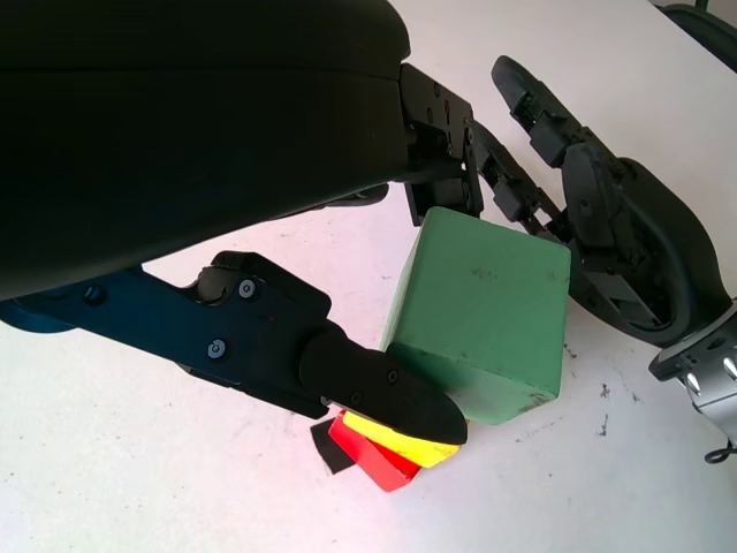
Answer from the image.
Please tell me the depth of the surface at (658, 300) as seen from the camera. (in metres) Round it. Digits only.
0.24

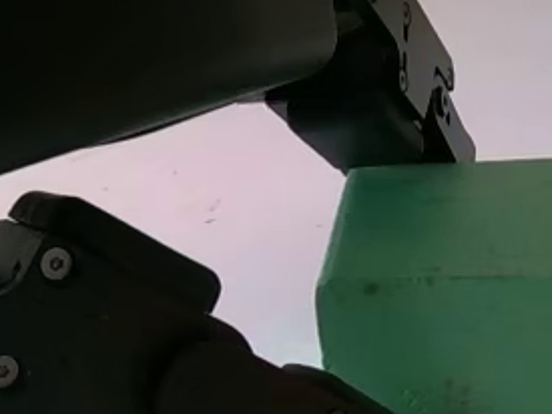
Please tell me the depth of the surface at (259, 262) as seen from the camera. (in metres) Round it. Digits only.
0.26

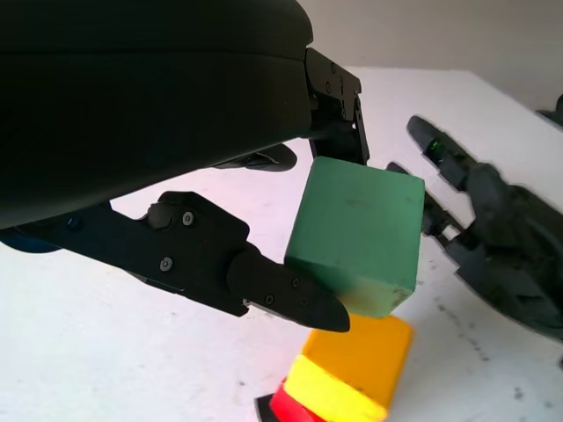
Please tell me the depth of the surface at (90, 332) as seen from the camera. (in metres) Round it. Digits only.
0.25

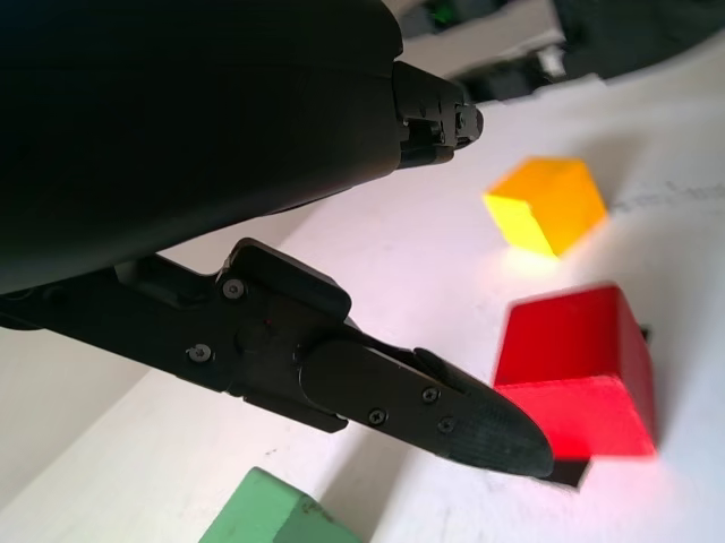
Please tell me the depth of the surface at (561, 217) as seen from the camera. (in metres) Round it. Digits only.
0.26

